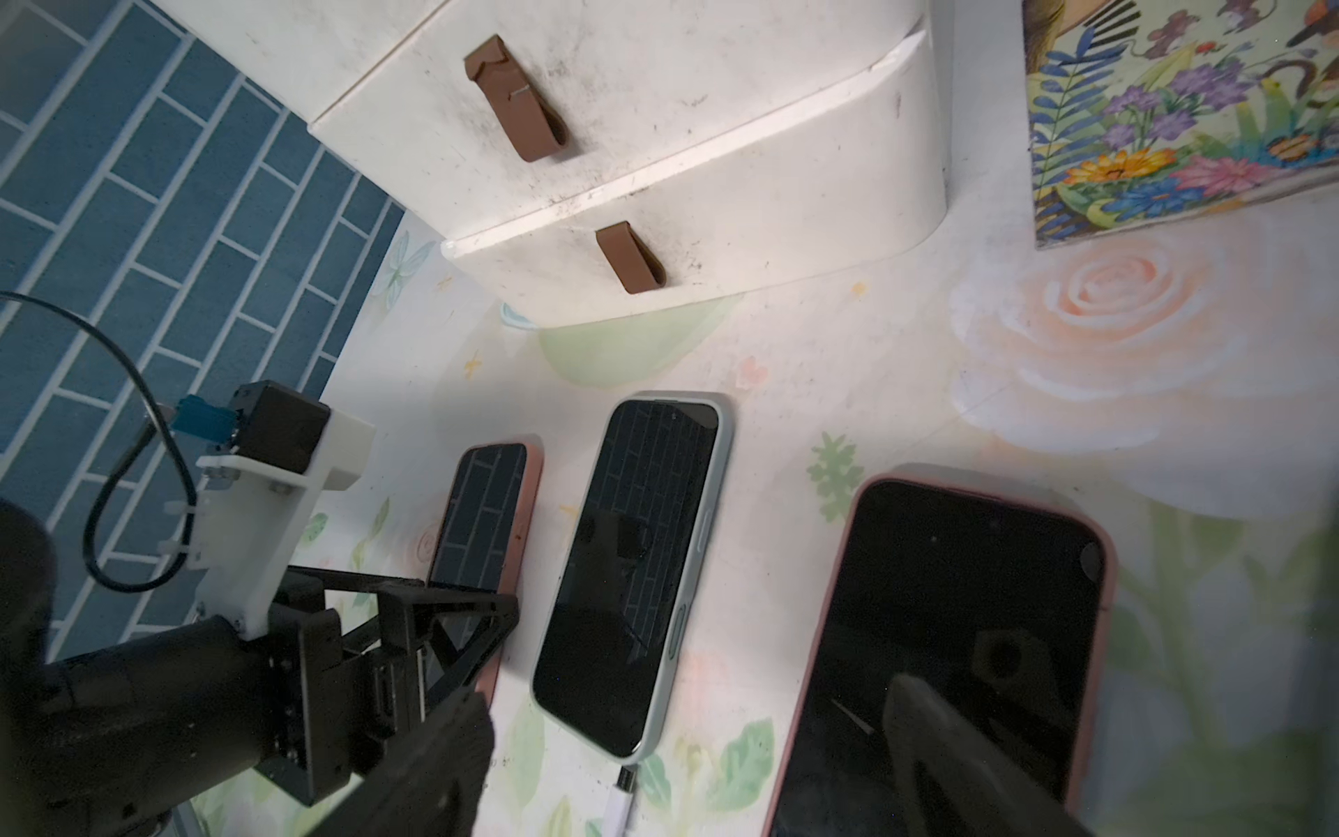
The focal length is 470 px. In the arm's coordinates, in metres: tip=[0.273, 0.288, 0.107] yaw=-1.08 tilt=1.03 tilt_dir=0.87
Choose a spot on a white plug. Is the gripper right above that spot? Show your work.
White plug: at (627, 789)
Where the gripper would land: (816, 696)
Error right in the image ≈ -0.085 m
Error up in the image ≈ -0.033 m
Image right, in the arm's axes = (cos(yaw), sin(yaw)) = (cos(-1.08), sin(-1.08)) = (0.471, -0.882)
Image up, in the arm's axes = (-sin(yaw), cos(yaw)) = (0.882, 0.471)
Move = error right * image right + error up * image up = -0.085 * (0.471, -0.882) + (-0.033) * (0.882, 0.471) = (-0.069, 0.059) m
New position = tip + move = (0.273, 0.288) + (-0.069, 0.059) = (0.204, 0.347) m
Distance to move = sqrt((-0.069)^2 + 0.059^2) = 0.091 m
Lined up (within 0.02 m)? 0.091 >= 0.02, so no
